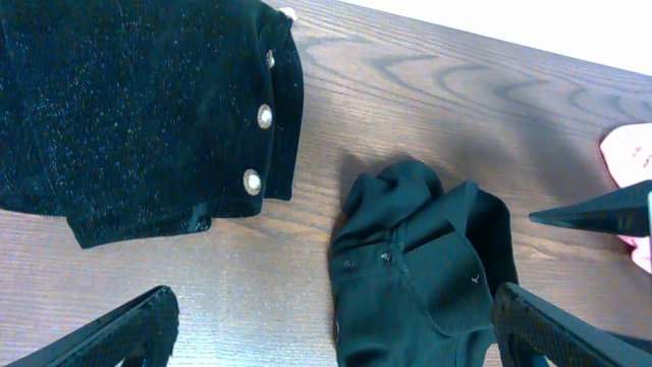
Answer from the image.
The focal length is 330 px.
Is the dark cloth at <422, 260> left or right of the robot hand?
right
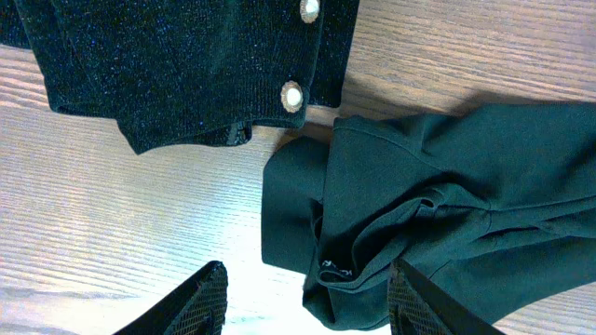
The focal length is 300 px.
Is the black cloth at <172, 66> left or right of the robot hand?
left
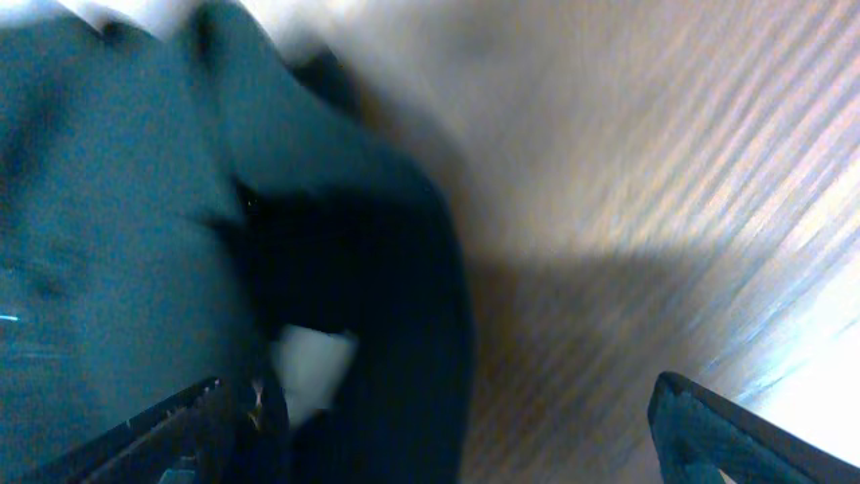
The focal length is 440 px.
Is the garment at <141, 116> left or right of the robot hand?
left
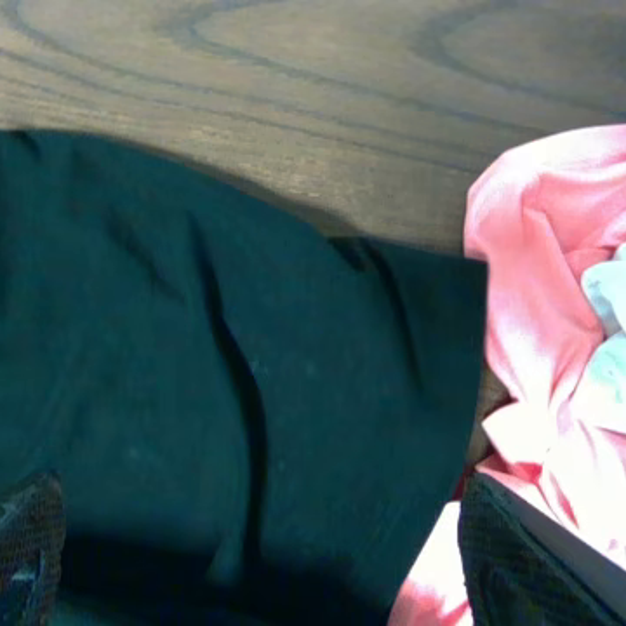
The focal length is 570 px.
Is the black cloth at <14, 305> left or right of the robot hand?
left
